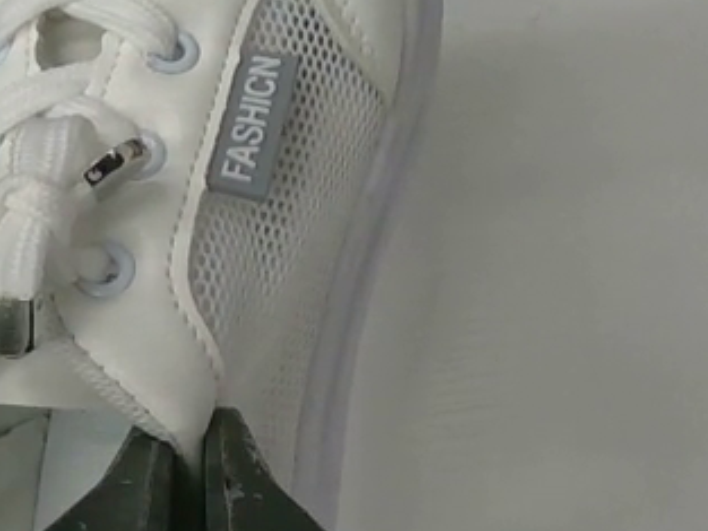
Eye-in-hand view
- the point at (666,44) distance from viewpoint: 34.1cm
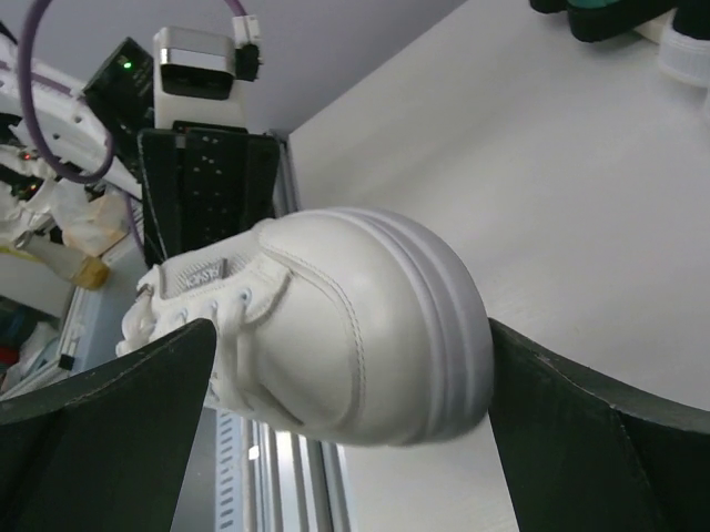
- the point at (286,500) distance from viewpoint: 42.0cm
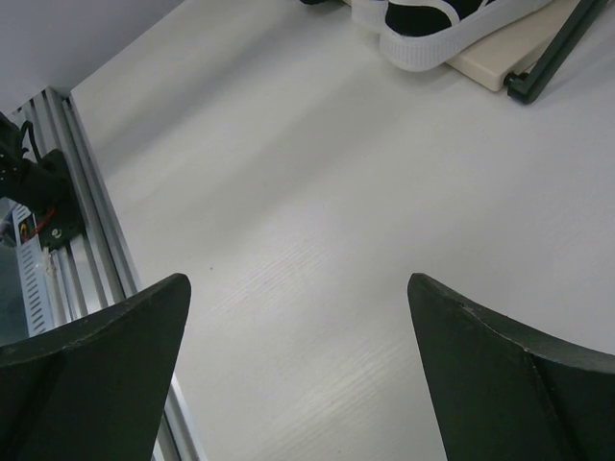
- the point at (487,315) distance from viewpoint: 10.1cm
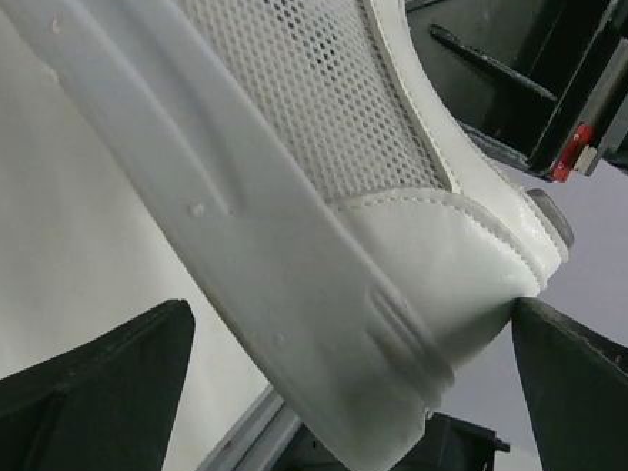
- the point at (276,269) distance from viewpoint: 12.0cm
